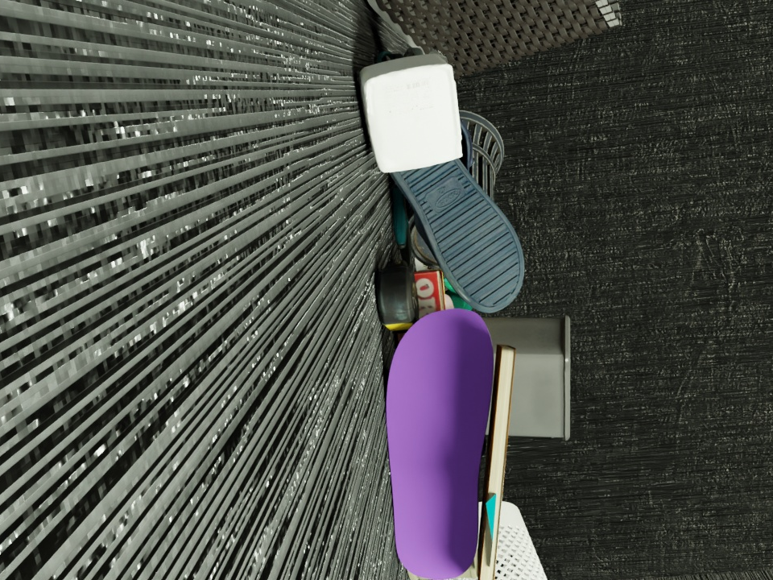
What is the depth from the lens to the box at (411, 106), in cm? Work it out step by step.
Edge pixels: (404, 56), (423, 168)
Physical span across the line of sight ≈ 12.5 cm
Span in the image = √((423 − 404)² + (168 − 56)²) = 114 px
Focal length ≈ 740 px
Distance = focal length × physical span ÷ span in the image = 740 × 12.5 ÷ 114 = 81.1 cm
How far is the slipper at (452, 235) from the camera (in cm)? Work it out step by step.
Edge pixels: (430, 166), (508, 305)
Physical span across the line of sight ≈ 19.8 cm
Span in the image = √((508 − 430)² + (305 − 166)²) = 159 px
Distance = focal length × physical span ÷ span in the image = 740 × 19.8 ÷ 159 = 92.2 cm
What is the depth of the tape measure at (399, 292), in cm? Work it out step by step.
Edge pixels: (392, 262), (400, 331)
Physical span across the line of sight ≈ 7.3 cm
Span in the image = √((400 − 392)² + (331 − 262)²) = 69 px
Distance = focal length × physical span ÷ span in the image = 740 × 7.3 ÷ 69 = 78.3 cm
